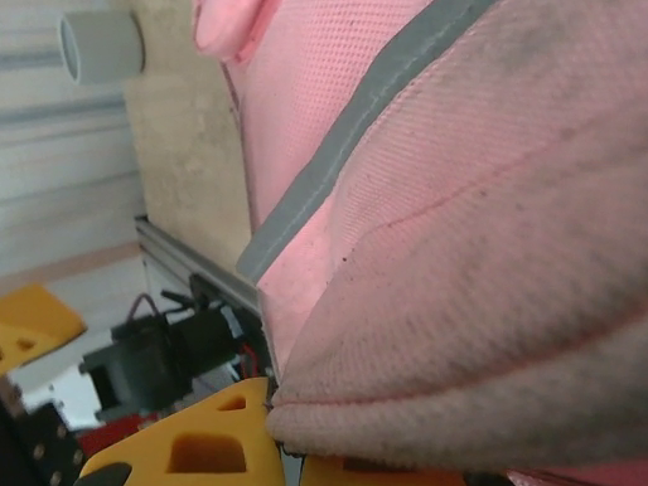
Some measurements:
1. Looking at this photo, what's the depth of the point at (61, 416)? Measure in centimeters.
24.1 cm
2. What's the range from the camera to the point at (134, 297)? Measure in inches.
31.7 in
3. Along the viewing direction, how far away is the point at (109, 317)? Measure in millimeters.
791 mm
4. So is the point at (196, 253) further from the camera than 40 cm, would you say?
yes
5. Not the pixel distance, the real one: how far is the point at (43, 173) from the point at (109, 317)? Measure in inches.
10.1 in
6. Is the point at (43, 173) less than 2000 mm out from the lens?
yes
